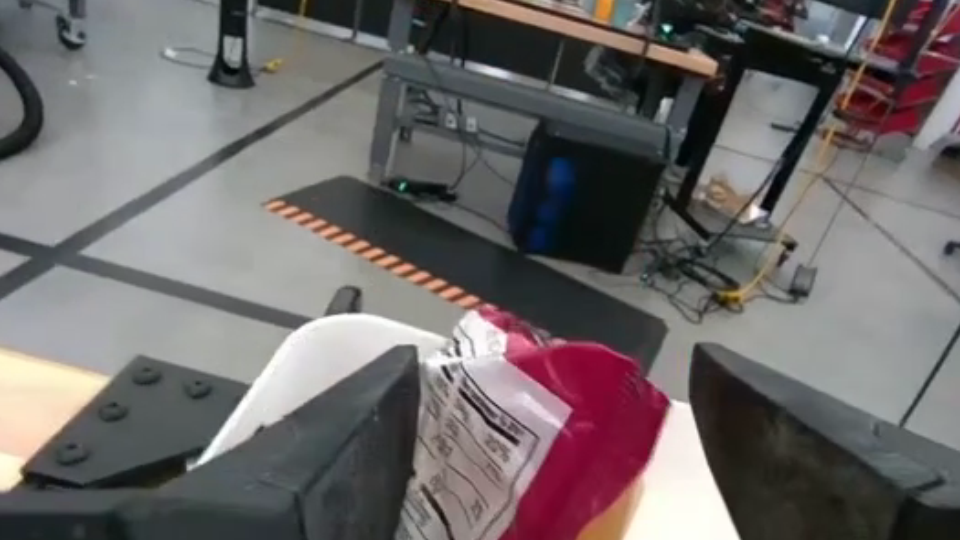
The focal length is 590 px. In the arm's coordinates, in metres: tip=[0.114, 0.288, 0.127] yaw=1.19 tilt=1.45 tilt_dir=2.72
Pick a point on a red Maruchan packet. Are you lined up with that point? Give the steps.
Red Maruchan packet: at (544, 407)
Spot straight below the gripper: (535, 421)
Gap right in the image: about 0.001 m
Gap up in the image: about 0.003 m
Image right, in the arm's axes = (cos(yaw), sin(yaw)) = (cos(1.19), sin(1.19)) = (0.372, 0.928)
Image up, in the arm's axes = (-sin(yaw), cos(yaw)) = (-0.928, 0.372)
Move = gap right * image right + gap up * image up = 0.001 * (0.372, 0.928) + 0.003 * (-0.928, 0.372) = (-0.002, 0.002) m
New position = tip + move = (0.114, 0.288) + (-0.002, 0.002) = (0.112, 0.290) m
Distance to move = sqrt((-0.002)^2 + 0.002^2) = 0.003 m
Lined up (within 0.02 m)? 0.003 < 0.02, so yes
